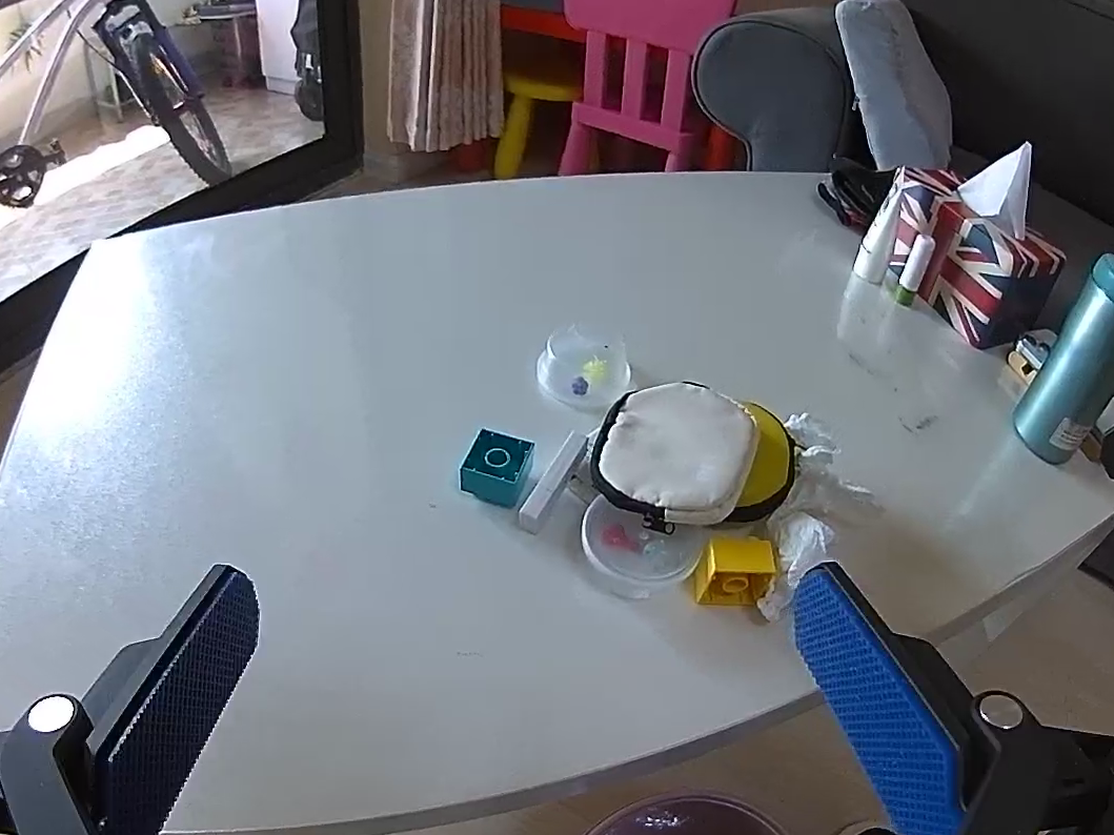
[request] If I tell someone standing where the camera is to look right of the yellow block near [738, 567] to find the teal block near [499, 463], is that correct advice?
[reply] no
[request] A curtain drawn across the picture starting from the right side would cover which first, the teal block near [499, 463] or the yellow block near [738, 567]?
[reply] the yellow block
